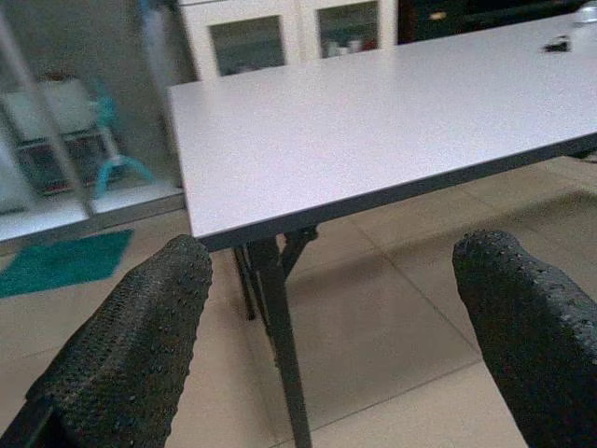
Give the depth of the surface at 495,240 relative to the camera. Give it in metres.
0.089

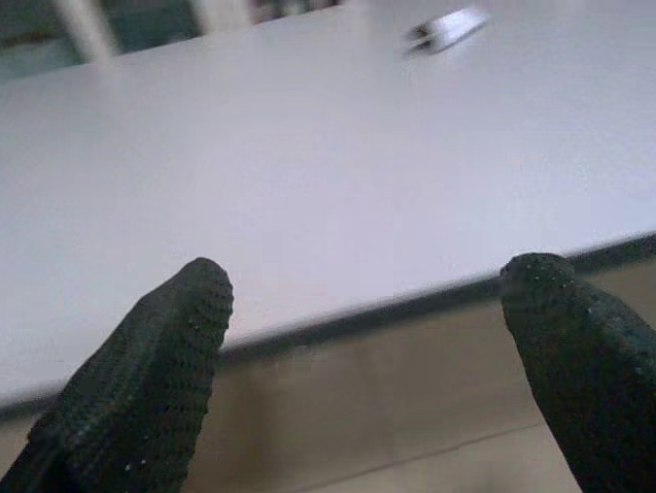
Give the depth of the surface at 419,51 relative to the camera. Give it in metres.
0.439

